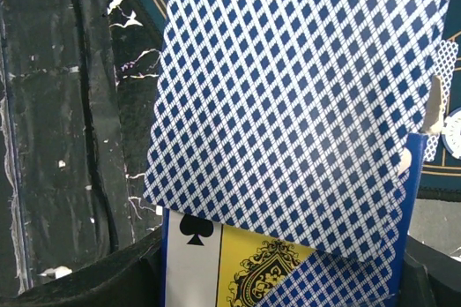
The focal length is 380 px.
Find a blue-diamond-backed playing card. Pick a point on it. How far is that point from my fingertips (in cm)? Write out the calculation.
Where the fingertips would meet: at (277, 219), depth ≈ 14.9 cm
Blue-diamond-backed playing card: at (304, 32), depth ≈ 9.1 cm
Ahead = object depth - fingertip depth = 9.1 - 14.9 = -5.8 cm
Right of the fingertips ≈ 0.7 cm
Down from the fingertips ≈ -5.2 cm
Straight-line distance = √(ahead² + right² + down²) = √((-5.8)² + 0.7² + (-5.2)²) = 7.8 cm
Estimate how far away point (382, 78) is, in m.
0.089
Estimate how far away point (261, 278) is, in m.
0.101
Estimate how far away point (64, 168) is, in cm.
31.2
